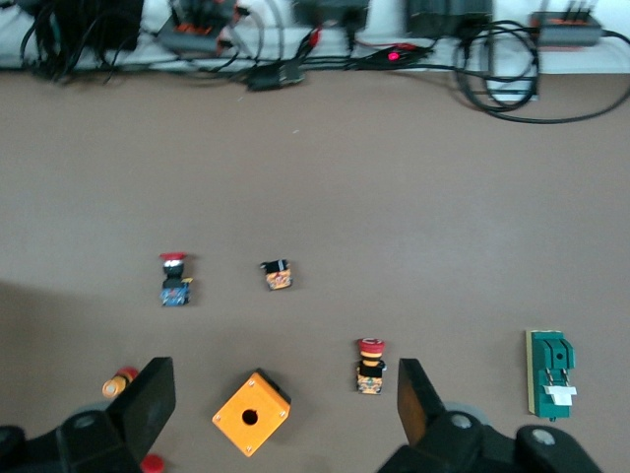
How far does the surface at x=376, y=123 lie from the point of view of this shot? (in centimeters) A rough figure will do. Approximately 60 centimeters.
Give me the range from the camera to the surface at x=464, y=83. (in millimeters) 595 millimeters or so.
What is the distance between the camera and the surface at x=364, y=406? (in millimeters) 567 millimeters from the camera.
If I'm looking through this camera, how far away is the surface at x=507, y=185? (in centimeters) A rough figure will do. I'd estimate 59 centimeters.
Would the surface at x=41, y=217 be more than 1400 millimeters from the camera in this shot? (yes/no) No.
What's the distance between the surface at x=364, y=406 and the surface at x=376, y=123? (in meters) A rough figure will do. approx 0.43 meters
